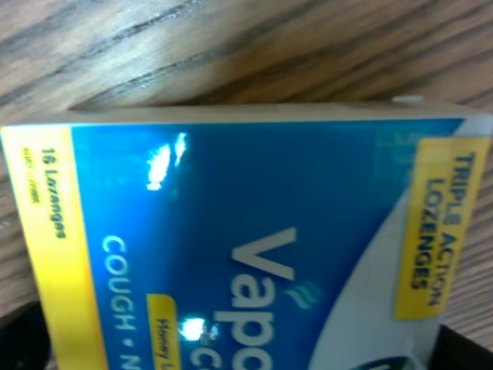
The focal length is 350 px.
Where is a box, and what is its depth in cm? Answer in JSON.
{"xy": [247, 228], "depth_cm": 6.0}
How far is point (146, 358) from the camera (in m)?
0.073
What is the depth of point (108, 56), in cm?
7.9
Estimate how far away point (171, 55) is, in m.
0.078
